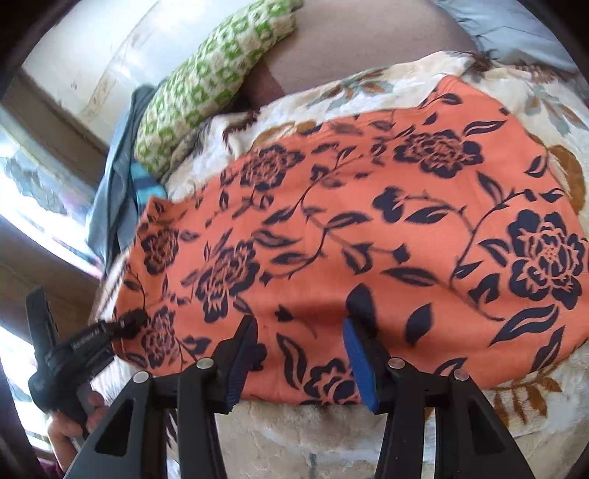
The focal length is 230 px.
> How much distance separates the camera from the garment at pixel (368,228)?
[A] 147 mm [B] 67 mm
[A]
> In this picture, how far from the camera is the spot at pixel (290,312)?
[A] 138 mm [B] 90 mm
[A]
> Is it the spot at pixel (400,102) or the spot at pixel (348,266) that's farther from the camera?
[A] the spot at pixel (348,266) [B] the spot at pixel (400,102)
[B]
> How much distance separates the camera from the spot at pixel (466,306)?
[A] 29 mm [B] 172 mm [C] 53 mm [D] 95 mm
[D]
> For this photo, is the spot at pixel (464,234) or the spot at pixel (151,311) closer to the camera?
[A] the spot at pixel (464,234) [B] the spot at pixel (151,311)
[A]
> Under 85 mm from the camera, the spot at pixel (314,310)?
[A] Yes [B] No
[B]
> What is the direct line distance between the spot at pixel (151,311) and the garment at pixel (368,228)?
[A] 118 mm [B] 56 mm [C] 252 mm
[C]
> Straight-line distance, the spot at pixel (464,234) to the spot at pixel (290,312)?
[A] 12 mm [B] 56 mm [C] 120 mm [D] 26 mm
[C]
